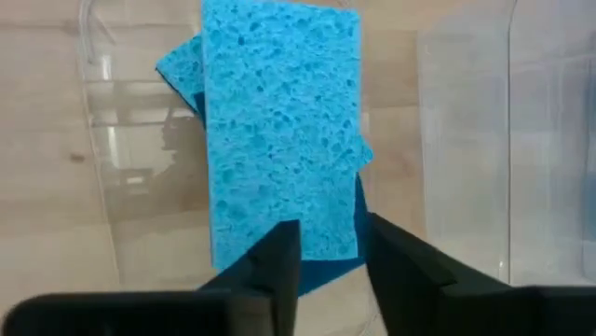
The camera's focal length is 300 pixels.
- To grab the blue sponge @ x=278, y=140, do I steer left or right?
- Left.
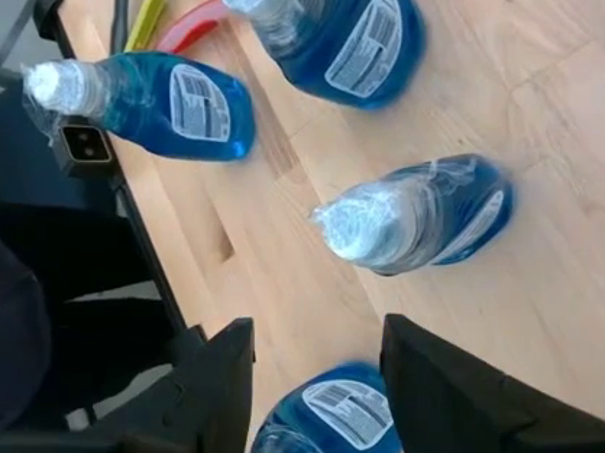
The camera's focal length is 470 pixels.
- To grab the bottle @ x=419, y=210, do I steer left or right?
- Right.
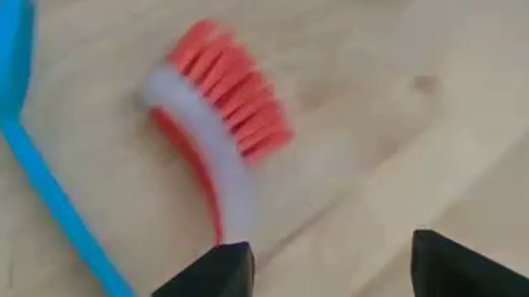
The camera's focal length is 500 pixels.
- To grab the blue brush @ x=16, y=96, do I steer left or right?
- Left.
